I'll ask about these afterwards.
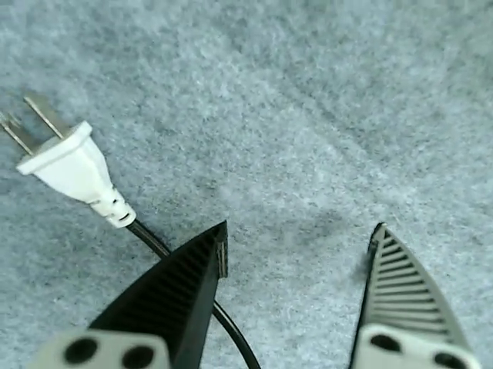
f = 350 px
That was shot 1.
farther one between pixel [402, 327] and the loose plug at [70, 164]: the loose plug at [70, 164]
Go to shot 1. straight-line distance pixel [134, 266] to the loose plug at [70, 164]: 6.2 centimeters
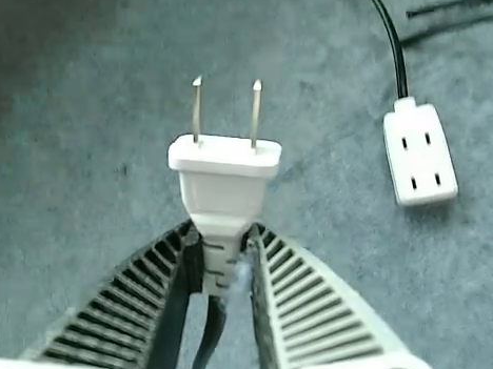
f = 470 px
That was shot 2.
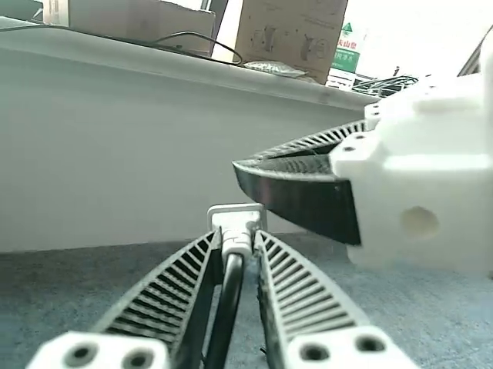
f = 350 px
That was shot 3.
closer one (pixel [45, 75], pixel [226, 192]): pixel [45, 75]
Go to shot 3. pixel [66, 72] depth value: 39.6 centimeters
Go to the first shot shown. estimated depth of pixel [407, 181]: 12.3 centimeters
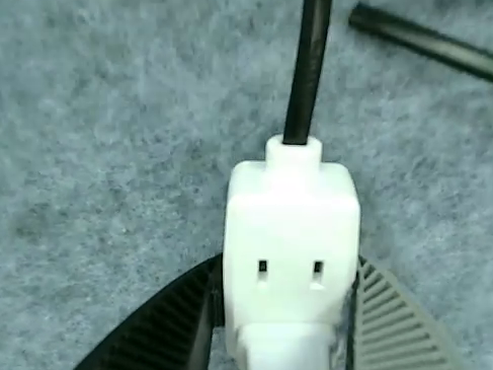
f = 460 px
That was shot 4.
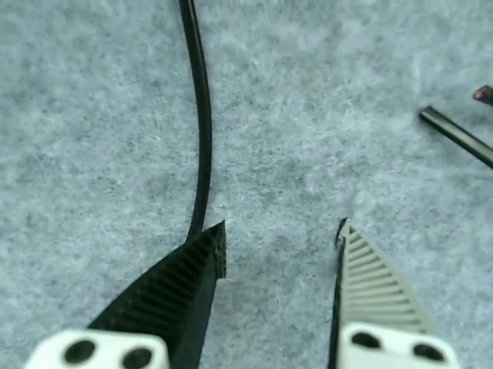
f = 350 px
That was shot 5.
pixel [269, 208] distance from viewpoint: 13.5 centimeters
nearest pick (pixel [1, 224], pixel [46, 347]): pixel [46, 347]
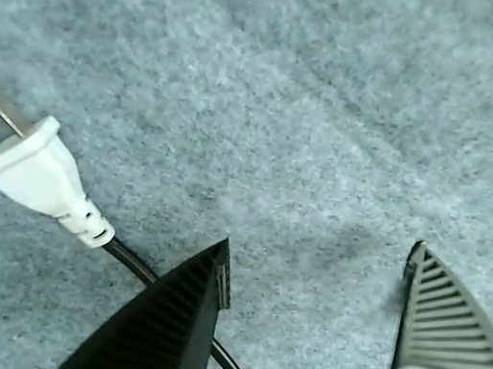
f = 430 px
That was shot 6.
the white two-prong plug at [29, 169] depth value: 11.0 centimeters
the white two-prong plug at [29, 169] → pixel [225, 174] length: 5.0 centimeters
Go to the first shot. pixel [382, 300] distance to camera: 8.9 centimeters
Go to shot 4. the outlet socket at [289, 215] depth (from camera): 9.9 centimeters
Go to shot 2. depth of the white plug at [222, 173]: 10.6 centimeters
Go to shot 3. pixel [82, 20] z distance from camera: 36.8 centimeters
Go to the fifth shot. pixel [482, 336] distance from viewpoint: 16.0 centimeters
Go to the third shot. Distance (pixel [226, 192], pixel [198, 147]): 8.7 centimeters
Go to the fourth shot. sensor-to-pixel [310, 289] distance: 10.5 centimeters
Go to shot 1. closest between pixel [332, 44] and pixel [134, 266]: pixel [332, 44]
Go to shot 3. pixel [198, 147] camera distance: 49.4 centimeters
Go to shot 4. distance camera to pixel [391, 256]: 12.8 centimeters
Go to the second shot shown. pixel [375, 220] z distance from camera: 27.7 centimeters
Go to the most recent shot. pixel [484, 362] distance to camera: 8.0 centimeters
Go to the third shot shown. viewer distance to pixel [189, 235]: 53.6 centimeters
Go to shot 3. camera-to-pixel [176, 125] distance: 47.0 centimeters
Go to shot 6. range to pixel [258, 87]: 10.7 centimeters
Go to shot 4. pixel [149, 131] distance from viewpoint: 11.7 centimeters
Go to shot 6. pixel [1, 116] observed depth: 10.4 centimeters
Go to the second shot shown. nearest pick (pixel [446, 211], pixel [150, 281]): pixel [150, 281]
